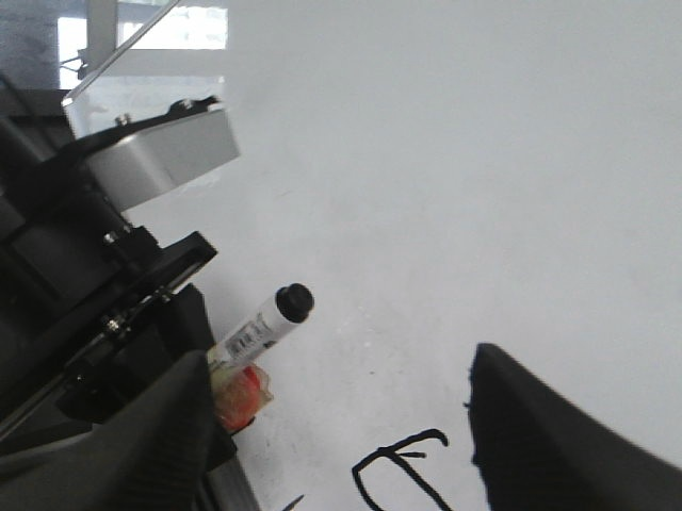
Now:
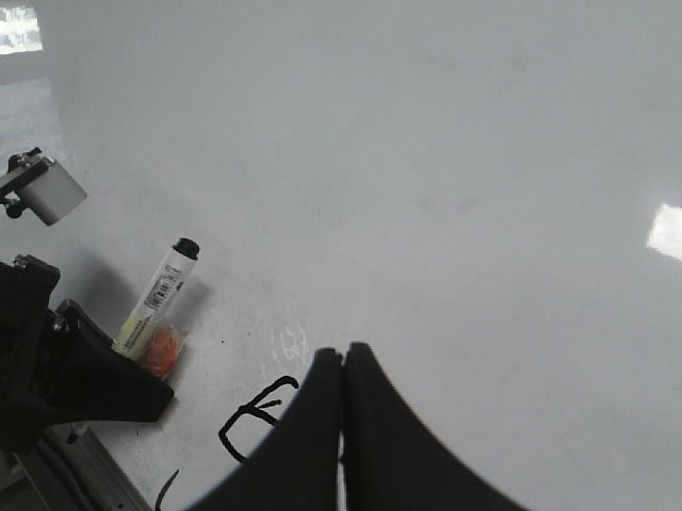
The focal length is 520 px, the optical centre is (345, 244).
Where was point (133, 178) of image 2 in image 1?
[300, 186]
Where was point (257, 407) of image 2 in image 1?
[398, 453]
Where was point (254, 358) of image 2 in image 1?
[402, 399]
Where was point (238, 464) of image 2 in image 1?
[367, 509]
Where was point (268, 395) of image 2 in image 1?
[411, 444]
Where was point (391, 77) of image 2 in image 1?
[604, 128]
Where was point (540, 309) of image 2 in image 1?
out of view
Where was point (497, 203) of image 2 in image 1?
out of view
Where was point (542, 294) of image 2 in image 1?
out of view
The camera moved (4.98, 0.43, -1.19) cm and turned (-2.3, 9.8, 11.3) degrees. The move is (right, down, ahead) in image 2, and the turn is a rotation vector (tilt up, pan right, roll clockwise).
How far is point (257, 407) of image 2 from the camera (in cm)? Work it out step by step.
Same point in image 1: (398, 453)
Lens distortion: small
Corrected for the turn = (398, 453) rotated by (2.3, -9.8, -11.3) degrees = (346, 422)
Parallax in x = 346 - 257 = 89 px
Pixels from centre = 346 - 345 = 1 px
Depth = (focal length · move right - pixels from centre · move ahead) / parallax = (520 · 4.98 - 1 · (-1.19)) / 89 = (2589.6 - (-1.19)) / 89 = 2590.79 / 89 = 29.1 cm
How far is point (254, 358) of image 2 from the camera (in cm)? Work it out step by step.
Same point in image 1: (402, 399)
Lens distortion: small
Corrected for the turn = (402, 399) rotated by (2.3, -9.8, -11.3) degrees = (340, 370)
Parallax in x = 340 - 254 = 86 px
Pixels from centre = 340 - 345 = -5 px
Depth = (focal length · move right - pixels from centre · move ahead) / parallax = (520 · 4.98 - (-5) · (-1.19)) / 86 = (2589.6 - 5.95) / 86 = 2583.65 / 86 = 30.0 cm
